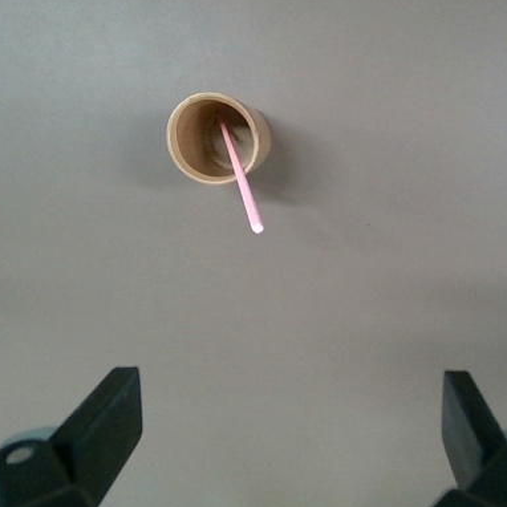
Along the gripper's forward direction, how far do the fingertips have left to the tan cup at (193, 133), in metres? 0.36 m.
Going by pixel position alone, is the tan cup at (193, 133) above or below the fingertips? Above.
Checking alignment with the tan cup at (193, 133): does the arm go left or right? Left.
